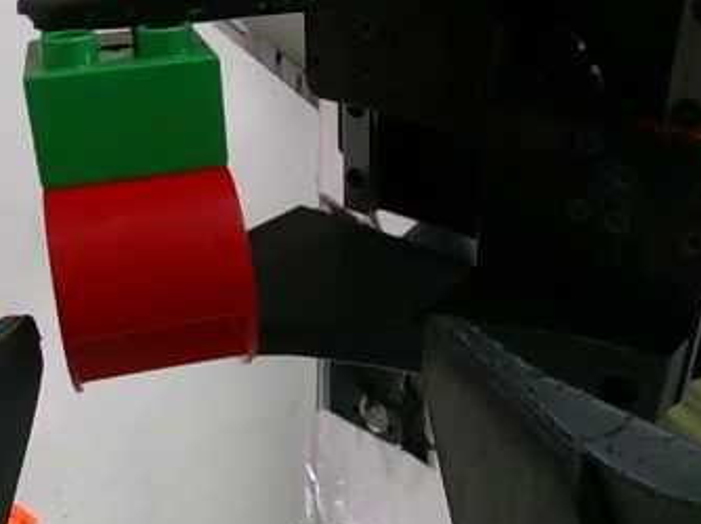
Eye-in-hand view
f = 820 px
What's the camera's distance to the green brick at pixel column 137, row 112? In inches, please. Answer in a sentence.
The estimated depth of the green brick at pixel column 137, row 112 from the camera is 5.1 in.
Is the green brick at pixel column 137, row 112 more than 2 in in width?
No
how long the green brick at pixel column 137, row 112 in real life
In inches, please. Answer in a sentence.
The maximum extent of the green brick at pixel column 137, row 112 is roughly 1.2 in.
